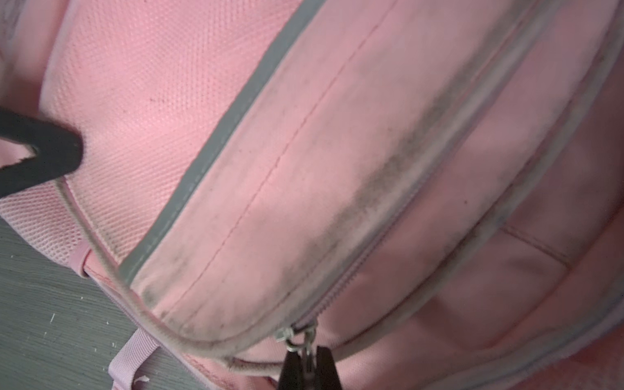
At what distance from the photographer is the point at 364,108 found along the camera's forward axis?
82 millimetres

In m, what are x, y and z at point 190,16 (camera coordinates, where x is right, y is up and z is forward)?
(-0.042, 0.058, 0.097)

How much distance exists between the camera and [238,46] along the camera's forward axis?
0.303ft

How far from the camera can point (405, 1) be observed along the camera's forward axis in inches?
3.15

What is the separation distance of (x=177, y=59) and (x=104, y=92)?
0.036 meters

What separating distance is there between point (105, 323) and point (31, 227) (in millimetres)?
140

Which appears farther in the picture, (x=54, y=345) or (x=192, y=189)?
(x=54, y=345)

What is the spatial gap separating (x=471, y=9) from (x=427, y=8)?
1.2 cm

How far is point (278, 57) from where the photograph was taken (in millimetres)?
87

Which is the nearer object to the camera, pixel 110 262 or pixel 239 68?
pixel 239 68

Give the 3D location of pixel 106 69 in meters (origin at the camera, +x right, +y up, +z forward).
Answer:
(-0.080, 0.046, 0.108)

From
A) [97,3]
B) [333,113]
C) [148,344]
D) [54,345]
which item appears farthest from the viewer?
[54,345]

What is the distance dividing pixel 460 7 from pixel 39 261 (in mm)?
370

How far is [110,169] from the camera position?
109 mm

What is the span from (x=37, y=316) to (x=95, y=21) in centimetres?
28.9

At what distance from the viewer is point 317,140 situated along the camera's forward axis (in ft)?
0.281

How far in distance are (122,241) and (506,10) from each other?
0.152m

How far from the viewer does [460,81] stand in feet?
0.259

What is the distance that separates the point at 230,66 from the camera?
94 mm

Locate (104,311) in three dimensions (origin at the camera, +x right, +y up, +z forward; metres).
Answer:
(-0.176, -0.093, 0.229)

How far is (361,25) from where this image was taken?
0.082 metres

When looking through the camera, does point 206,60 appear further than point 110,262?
No

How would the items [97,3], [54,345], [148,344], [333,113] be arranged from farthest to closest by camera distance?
[54,345], [148,344], [97,3], [333,113]
